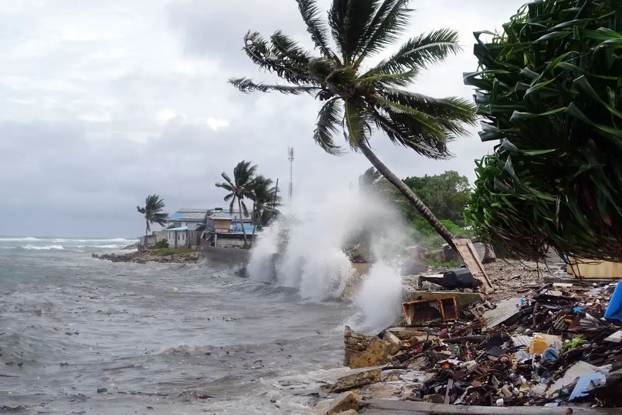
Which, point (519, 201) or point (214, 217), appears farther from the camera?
point (214, 217)

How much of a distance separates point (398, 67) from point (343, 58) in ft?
4.69

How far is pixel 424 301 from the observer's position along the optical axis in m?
11.0

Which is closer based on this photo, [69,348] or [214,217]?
[69,348]

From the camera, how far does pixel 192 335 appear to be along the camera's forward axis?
1517 cm

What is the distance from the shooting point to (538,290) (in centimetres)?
955

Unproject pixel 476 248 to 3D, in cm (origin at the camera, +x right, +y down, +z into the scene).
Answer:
(762, 190, 2381)

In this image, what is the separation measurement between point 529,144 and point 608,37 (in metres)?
0.86

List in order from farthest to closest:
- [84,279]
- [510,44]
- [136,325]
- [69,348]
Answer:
1. [84,279]
2. [136,325]
3. [69,348]
4. [510,44]

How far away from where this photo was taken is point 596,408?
435 centimetres

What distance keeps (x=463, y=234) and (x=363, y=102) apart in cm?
1948

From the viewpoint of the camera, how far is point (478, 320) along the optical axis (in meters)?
9.80

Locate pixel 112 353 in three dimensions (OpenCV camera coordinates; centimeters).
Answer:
(-486, 357, 1267)

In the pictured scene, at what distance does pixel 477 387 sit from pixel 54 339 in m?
12.1

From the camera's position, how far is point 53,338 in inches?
556

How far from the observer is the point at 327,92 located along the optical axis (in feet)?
43.4

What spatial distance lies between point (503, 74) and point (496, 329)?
596 centimetres

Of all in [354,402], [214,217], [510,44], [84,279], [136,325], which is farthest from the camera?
[214,217]

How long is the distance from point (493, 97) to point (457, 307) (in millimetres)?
8123

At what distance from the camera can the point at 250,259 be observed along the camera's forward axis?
44500 millimetres

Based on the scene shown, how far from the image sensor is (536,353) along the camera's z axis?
6496 millimetres

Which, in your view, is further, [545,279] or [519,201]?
[545,279]

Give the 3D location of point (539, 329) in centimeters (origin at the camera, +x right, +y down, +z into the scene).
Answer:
(338, 180, 764)
